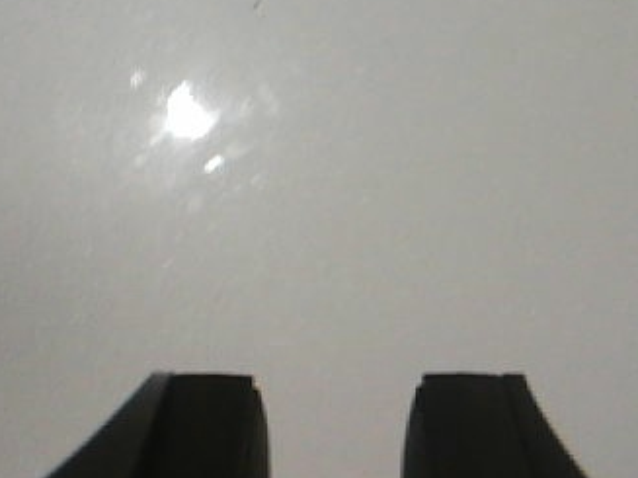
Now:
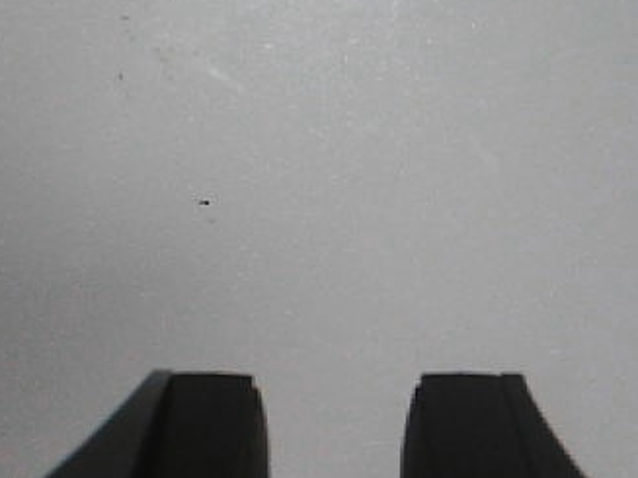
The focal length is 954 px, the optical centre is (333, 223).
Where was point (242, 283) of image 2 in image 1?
out of view
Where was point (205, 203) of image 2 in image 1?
out of view
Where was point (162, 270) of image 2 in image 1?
out of view
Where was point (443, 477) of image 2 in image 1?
on the gripper
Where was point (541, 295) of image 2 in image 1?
out of view
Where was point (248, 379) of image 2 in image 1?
on the gripper
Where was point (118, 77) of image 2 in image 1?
out of view
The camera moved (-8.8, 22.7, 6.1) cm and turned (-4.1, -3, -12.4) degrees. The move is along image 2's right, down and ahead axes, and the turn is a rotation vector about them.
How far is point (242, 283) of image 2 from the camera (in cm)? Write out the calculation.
In image 1: out of view, so can't triangulate
Estimated depth ≈ 30.2 cm
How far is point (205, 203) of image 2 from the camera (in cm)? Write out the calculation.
In image 1: out of view, so can't triangulate
Estimated depth ≈ 31.0 cm
